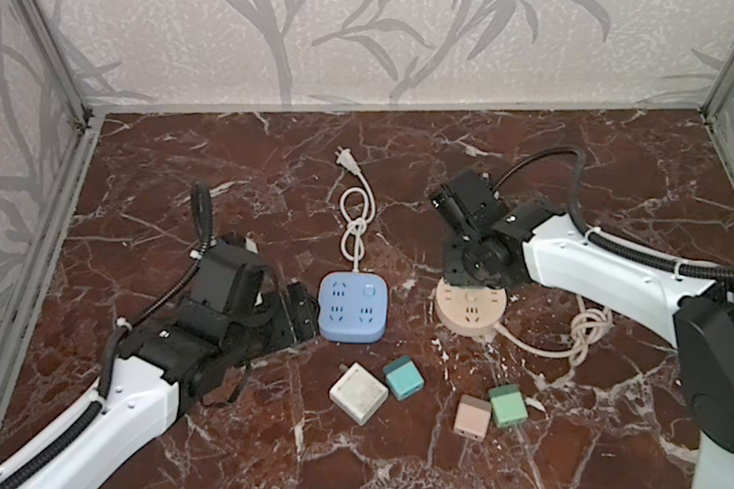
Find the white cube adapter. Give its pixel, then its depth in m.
(359, 394), 0.867 m
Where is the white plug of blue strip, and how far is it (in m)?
(344, 157), 1.144 m
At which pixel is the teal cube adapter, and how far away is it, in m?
(406, 379), 0.893 m
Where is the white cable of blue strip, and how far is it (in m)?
(356, 206), 1.102 m
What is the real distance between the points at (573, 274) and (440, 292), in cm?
36.1
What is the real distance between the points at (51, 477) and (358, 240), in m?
0.625
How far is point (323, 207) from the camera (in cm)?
110.3
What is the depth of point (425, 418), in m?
0.880
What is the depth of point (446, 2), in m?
1.114
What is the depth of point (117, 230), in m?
1.074
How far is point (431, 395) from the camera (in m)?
0.901
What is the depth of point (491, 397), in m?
0.875
